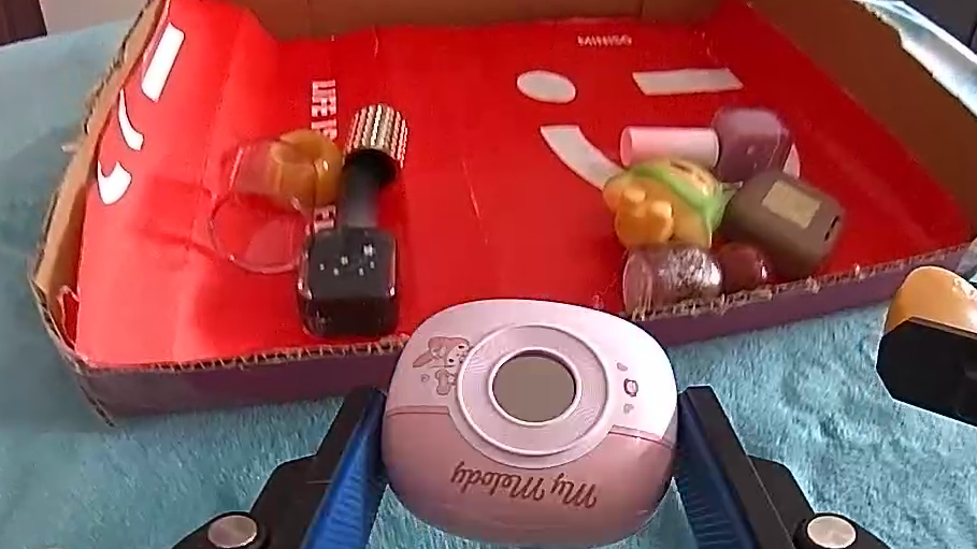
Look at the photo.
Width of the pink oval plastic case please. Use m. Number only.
0.048
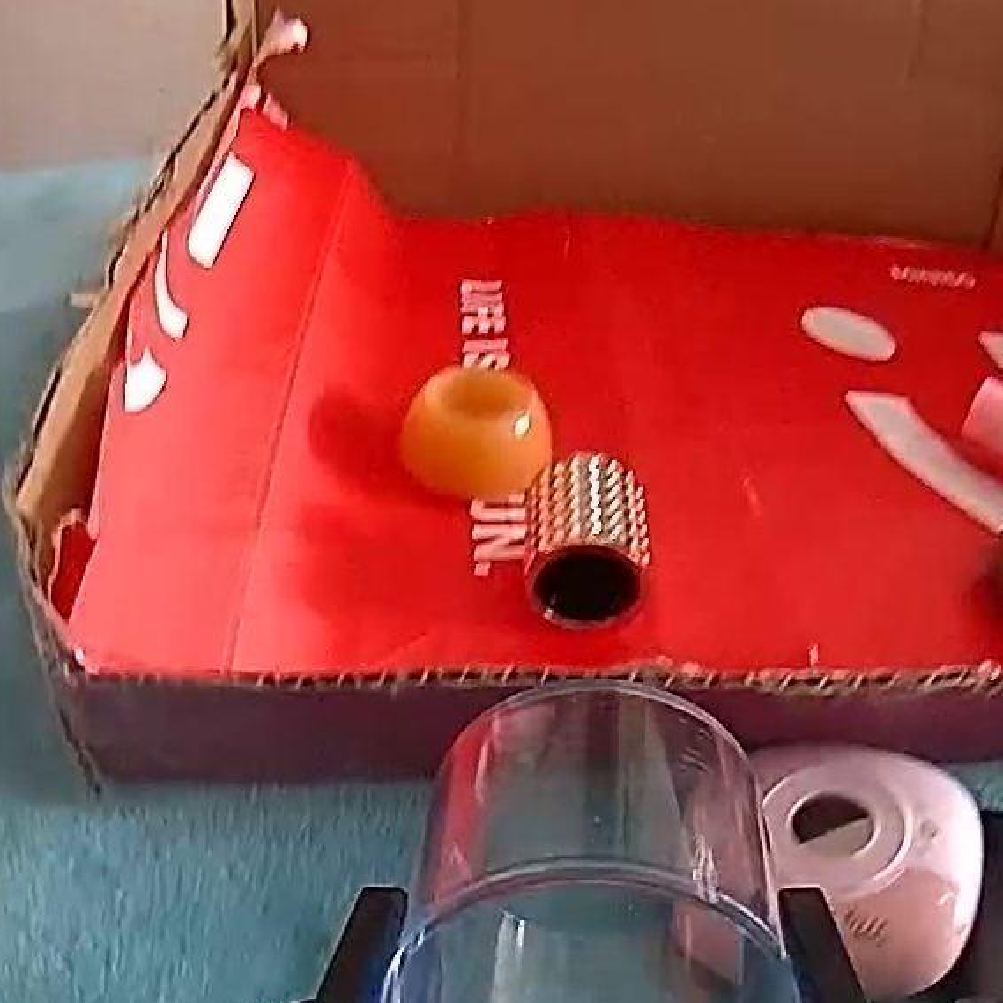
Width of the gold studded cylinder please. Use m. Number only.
0.024
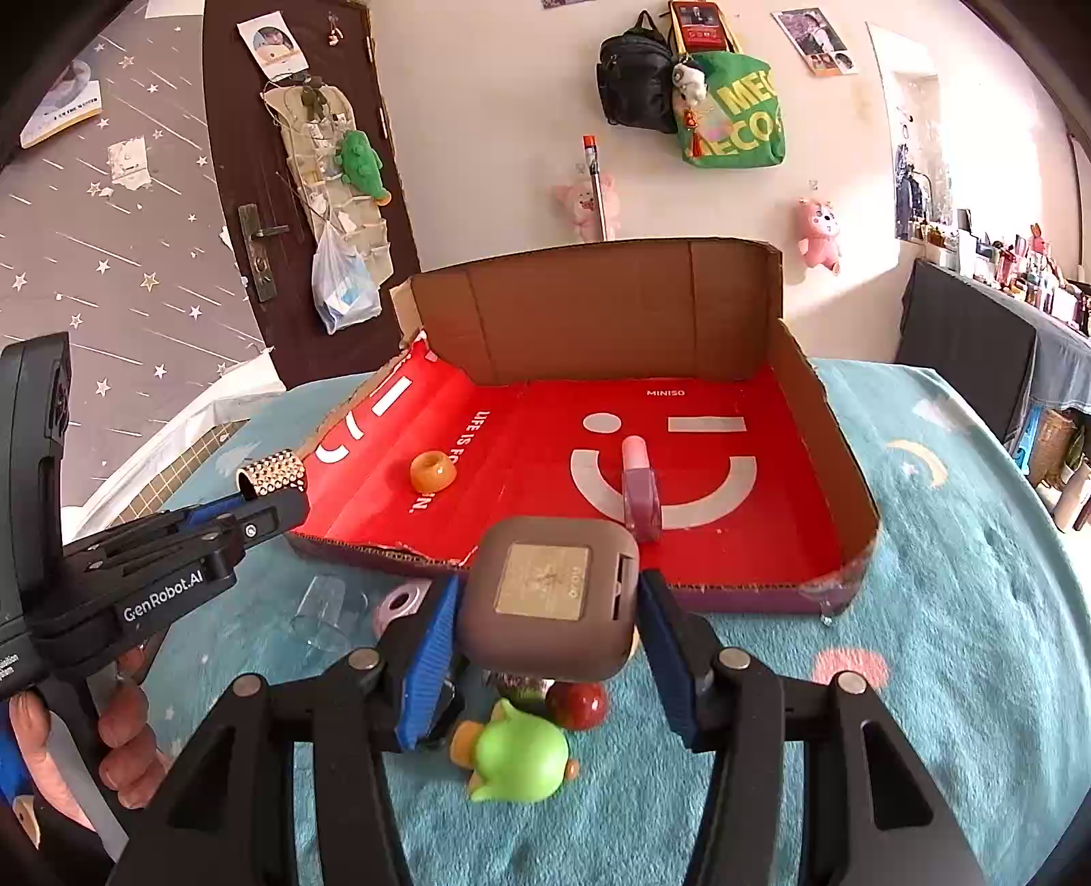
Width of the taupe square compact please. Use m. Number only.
0.047
